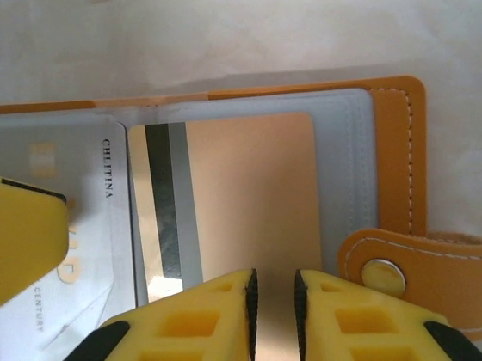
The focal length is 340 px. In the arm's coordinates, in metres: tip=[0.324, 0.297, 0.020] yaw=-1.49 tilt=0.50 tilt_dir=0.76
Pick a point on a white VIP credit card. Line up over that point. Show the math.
White VIP credit card: at (77, 161)
Spot straight below the gripper: (277, 286)
Gap right in the picture ≈ -0.064 m
Gap up in the picture ≈ 0.033 m
Picture right, in the arm's axes = (cos(yaw), sin(yaw)) = (cos(-1.49), sin(-1.49)) = (0.081, -0.997)
Picture up, in the arm's axes = (-sin(yaw), cos(yaw)) = (0.997, 0.081)
Move = gap right * picture right + gap up * picture up = -0.064 * (0.081, -0.997) + 0.033 * (0.997, 0.081) = (0.028, 0.066) m
Goal = tip + move = (0.324, 0.297) + (0.028, 0.066) = (0.352, 0.363) m
Distance to move = sqrt(0.028^2 + 0.066^2) = 0.072 m
Lined up to begin with (within 0.02 m)? 0.072 >= 0.02, so no
